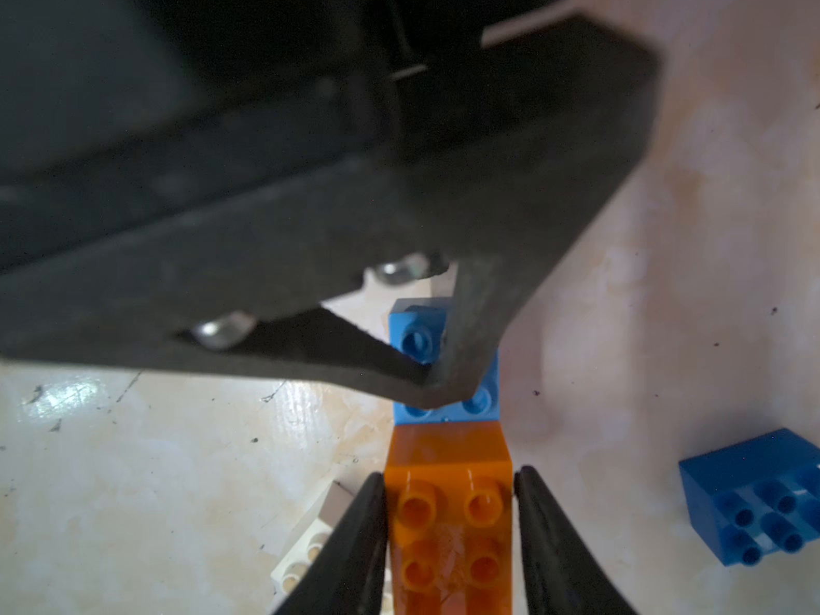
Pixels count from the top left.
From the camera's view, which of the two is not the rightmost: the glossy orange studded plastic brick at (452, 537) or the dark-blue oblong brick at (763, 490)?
the glossy orange studded plastic brick

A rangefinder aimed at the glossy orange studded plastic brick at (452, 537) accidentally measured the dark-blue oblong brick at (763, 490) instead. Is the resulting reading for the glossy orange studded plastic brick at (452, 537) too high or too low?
too high

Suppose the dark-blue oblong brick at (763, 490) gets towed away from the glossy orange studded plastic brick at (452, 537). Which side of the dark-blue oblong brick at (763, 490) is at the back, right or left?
left

